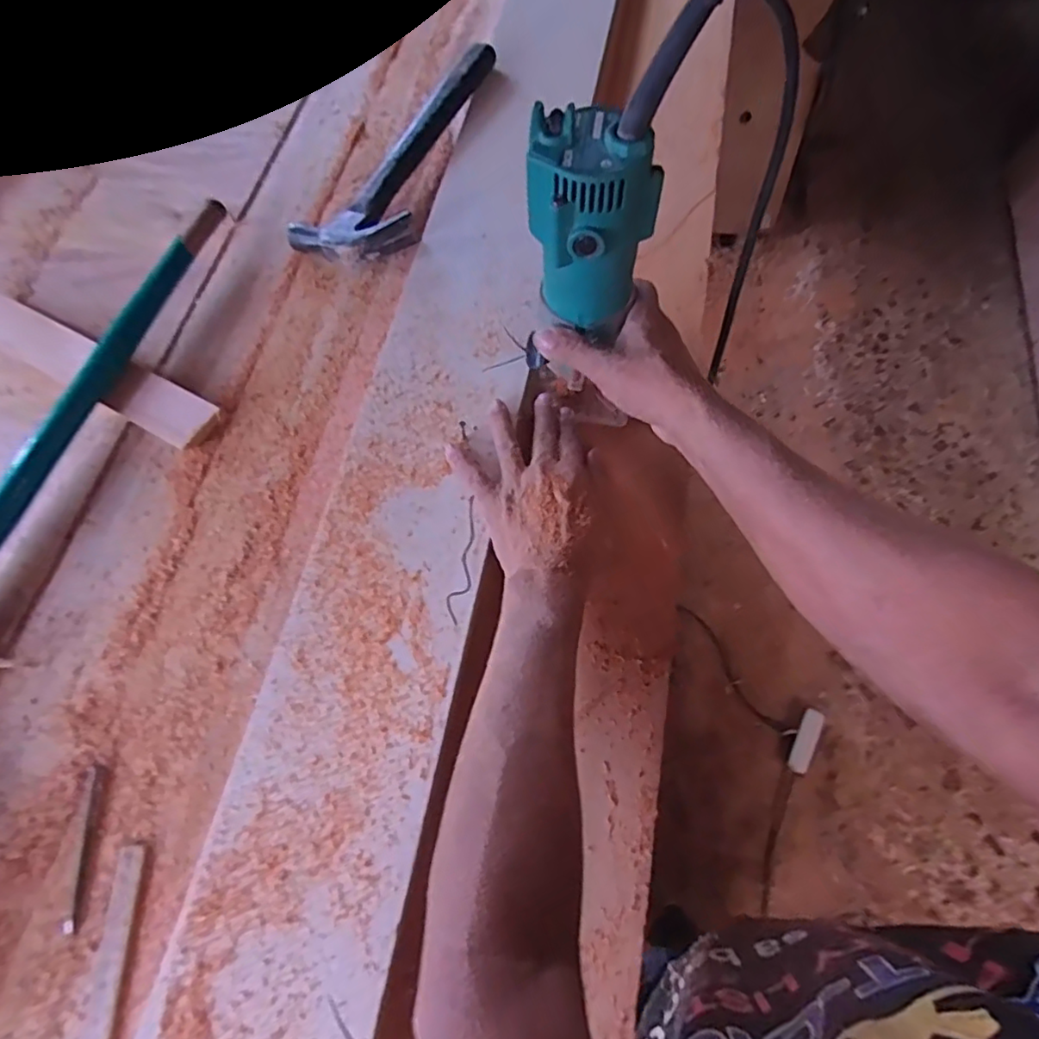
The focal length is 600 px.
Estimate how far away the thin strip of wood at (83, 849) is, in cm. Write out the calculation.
Edge pixels: (99, 763), (69, 936)
Physical size across the line of sight: about 12.0 cm
Apparent size = sqrt((99 - 69)^2 + (936 - 763)^2) = 176 px
Distance = focal length * physical size / apparent size = 600 * 12.0 / 176 = 40.9 cm
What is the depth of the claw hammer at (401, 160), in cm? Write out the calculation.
Edge pixels: (293, 249), (495, 51)
Physical size across the line of sight: about 31.5 cm
Apparent size = sqrt((495 - 293)^2 + (249 - 51)^2) = 283 px
Distance = focal length * physical size / apparent size = 600 * 31.5 / 283 = 66.8 cm
